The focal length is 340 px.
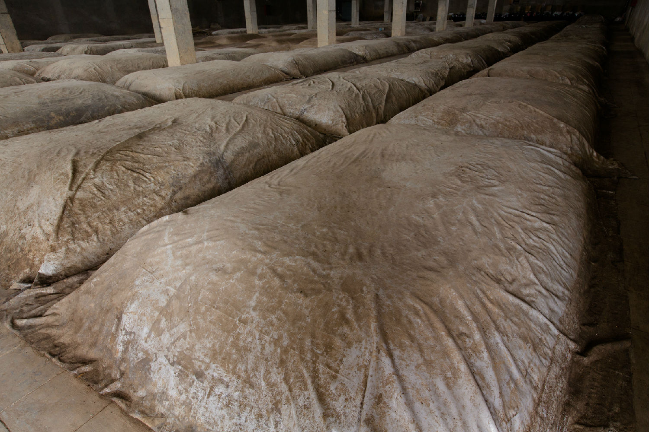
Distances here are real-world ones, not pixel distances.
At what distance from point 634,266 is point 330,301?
1385 mm

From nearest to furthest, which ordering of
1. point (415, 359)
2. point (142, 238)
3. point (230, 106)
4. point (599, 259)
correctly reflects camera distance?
1. point (415, 359)
2. point (142, 238)
3. point (599, 259)
4. point (230, 106)

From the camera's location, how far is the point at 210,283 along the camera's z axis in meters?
0.91

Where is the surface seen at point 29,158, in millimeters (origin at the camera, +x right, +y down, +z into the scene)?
(-1344, -263, 1535)

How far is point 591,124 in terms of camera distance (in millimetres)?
2082

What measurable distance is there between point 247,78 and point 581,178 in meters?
2.98

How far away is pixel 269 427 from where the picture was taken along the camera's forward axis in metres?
0.77

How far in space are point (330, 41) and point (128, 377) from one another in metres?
6.85

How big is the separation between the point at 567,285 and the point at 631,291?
423mm

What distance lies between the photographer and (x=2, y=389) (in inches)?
38.5

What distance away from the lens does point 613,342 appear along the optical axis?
107cm

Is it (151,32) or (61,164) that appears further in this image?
(151,32)

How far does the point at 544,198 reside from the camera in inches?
50.1

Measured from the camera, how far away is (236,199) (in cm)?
125

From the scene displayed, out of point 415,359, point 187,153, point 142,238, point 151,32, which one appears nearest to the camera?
point 415,359

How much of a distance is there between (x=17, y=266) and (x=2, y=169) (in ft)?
1.50

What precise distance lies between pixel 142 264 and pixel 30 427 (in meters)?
0.48

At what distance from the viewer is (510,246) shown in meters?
1.05

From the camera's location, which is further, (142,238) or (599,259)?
(599,259)

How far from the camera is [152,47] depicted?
654cm

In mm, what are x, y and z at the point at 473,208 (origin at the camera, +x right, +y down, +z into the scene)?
(504, -26, 1144)

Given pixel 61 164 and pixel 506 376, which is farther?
pixel 61 164

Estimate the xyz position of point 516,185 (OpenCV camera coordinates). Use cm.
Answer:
(73, -11, 129)
